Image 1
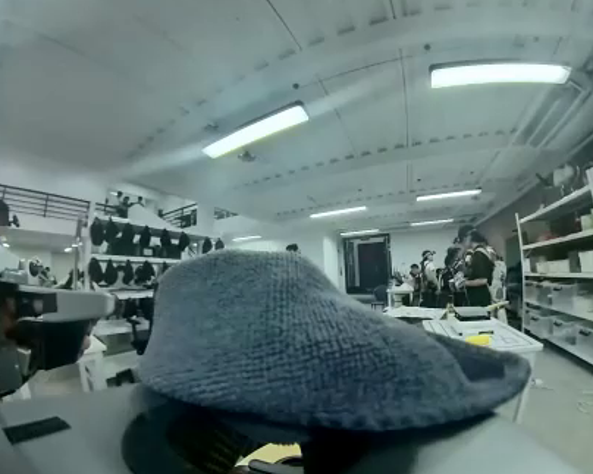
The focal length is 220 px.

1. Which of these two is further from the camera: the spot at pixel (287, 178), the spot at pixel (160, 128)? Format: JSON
{"result": "spot at pixel (287, 178)"}
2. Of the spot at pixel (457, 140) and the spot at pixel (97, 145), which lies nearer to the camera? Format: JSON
{"result": "spot at pixel (97, 145)"}
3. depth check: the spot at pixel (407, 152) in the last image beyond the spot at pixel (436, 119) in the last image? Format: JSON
{"result": true}
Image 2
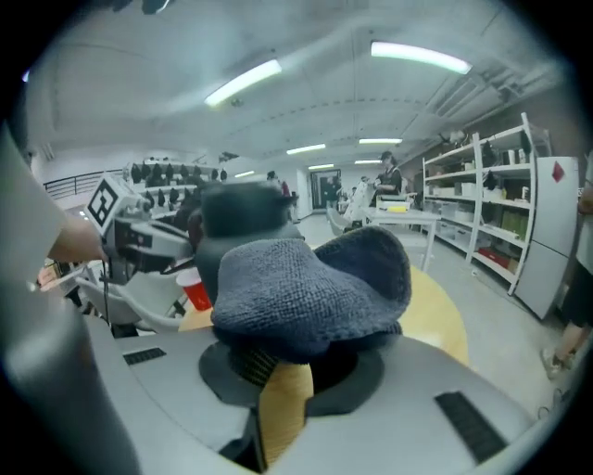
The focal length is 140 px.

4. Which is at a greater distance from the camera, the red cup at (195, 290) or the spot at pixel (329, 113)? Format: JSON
{"result": "spot at pixel (329, 113)"}
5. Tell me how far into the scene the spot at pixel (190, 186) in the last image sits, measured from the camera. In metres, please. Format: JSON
{"result_m": 2.14}
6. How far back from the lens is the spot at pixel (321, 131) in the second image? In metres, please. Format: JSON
{"result_m": 3.47}
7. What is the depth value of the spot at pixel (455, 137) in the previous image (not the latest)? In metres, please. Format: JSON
{"result_m": 2.65}
